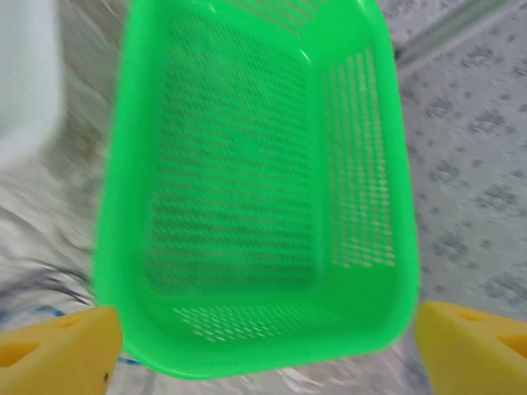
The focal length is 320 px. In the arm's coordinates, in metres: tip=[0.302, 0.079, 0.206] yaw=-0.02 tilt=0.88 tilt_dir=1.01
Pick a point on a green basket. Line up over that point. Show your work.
Green basket: pixel (257, 250)
Where the gripper would land: (137, 303)
Offset right in the picture ≈ 0.106 m
Offset up in the picture ≈ 0.046 m
Picture right, in the arm's axes = (cos(yaw), sin(yaw)) = (cos(-0.02), sin(-0.02)) = (1.000, -0.020)
Picture up, in the arm's axes = (-sin(yaw), cos(yaw)) = (0.020, 1.000)
Move = offset right × picture right + offset up × picture up = 0.106 × (1.000, -0.020) + 0.046 × (0.020, 1.000) = (0.107, 0.044) m
Target = tip + move = (0.302, 0.079) + (0.107, 0.044) = (0.409, 0.123) m
Length of the move = √(0.107² + 0.044²) = 0.116 m
Lined up before the move (within 0.02 m)? 0.116 ≥ 0.02, so no
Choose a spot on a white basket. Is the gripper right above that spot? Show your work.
White basket: pixel (31, 98)
Where the gripper would land: (137, 303)
Offset right in the picture ≈ -0.077 m
Offset up in the picture ≈ 0.096 m
Picture right, in the arm's axes = (cos(yaw), sin(yaw)) = (cos(-0.02), sin(-0.02)) = (1.000, -0.020)
Picture up, in the arm's axes = (-sin(yaw), cos(yaw)) = (0.020, 1.000)
Move = offset right × picture right + offset up × picture up = -0.077 × (1.000, -0.020) + 0.096 × (0.020, 1.000) = (-0.075, 0.098) m
Target = tip + move = (0.302, 0.079) + (-0.075, 0.098) = (0.227, 0.177) m
Length of the move = √((-0.075)² + 0.098²) = 0.123 m
Lined up (within 0.02 m)? 0.123 ≥ 0.02, so no
